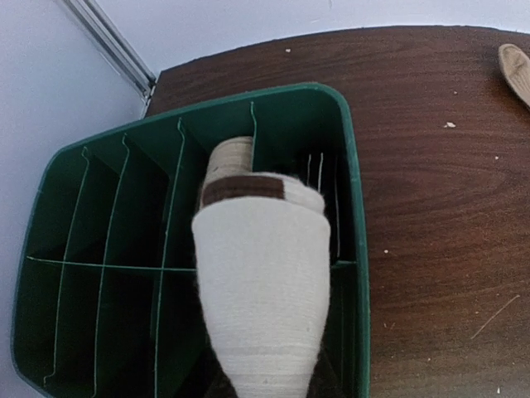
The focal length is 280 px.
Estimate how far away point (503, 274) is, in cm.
16.4
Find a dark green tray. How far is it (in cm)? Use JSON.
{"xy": [109, 325], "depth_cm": 17.7}
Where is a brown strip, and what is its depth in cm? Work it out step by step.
Position in the image: (230, 186)
Endpoints: (202, 192), (283, 184)
Apparent span = √((283 − 202)² + (192 − 184)²) = 81 px
True span ≈ 2.5 cm
Depth = focal length × true span / apparent span = 280 × 2.5 / 81 = 8.6 cm
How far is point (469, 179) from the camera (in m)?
0.199
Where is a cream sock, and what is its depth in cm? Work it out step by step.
Position in the image: (262, 225)
Endpoints: (199, 285), (329, 285)
Apparent span = 329 − 199 = 130 px
True span ≈ 3.8 cm
Depth = focal length × true span / apparent span = 280 × 3.8 / 130 = 8.2 cm
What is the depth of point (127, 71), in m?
0.357
